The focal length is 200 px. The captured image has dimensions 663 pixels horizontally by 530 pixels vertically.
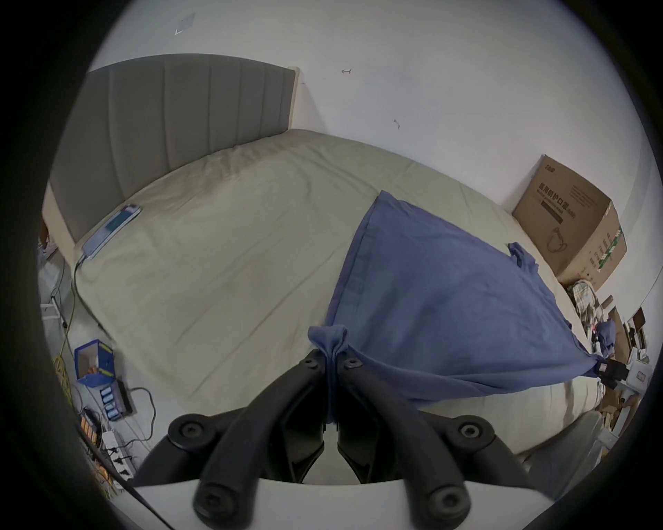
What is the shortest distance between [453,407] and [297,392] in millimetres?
220

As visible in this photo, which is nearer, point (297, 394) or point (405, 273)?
point (297, 394)

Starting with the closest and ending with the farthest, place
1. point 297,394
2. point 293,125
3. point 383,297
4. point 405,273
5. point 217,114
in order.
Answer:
point 297,394, point 383,297, point 405,273, point 217,114, point 293,125

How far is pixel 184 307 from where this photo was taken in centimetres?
17.0

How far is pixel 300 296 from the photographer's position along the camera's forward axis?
0.214 metres

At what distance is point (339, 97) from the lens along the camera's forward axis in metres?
0.799

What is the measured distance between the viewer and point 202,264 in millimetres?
214

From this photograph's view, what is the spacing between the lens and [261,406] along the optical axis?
55mm

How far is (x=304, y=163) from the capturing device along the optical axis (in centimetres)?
50.3

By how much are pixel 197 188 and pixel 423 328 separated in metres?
0.479

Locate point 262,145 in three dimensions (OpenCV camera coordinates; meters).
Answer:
(-0.251, -0.439, 0.598)

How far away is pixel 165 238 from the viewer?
22.7 cm

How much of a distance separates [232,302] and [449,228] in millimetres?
448

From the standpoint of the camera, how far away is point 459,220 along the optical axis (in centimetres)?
47.5

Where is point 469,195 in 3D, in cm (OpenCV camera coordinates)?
(64.7, -33.3, 73.9)

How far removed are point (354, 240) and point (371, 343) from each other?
0.535 ft

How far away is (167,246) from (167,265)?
0.139ft

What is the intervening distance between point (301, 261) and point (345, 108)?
1.038 meters

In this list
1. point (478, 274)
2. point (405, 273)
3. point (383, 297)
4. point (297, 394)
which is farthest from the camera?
point (478, 274)

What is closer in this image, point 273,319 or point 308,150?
point 273,319

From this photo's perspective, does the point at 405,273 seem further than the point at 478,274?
No

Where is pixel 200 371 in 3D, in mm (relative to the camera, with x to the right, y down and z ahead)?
(-119, 96, 134)

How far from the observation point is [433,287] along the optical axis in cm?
26.3
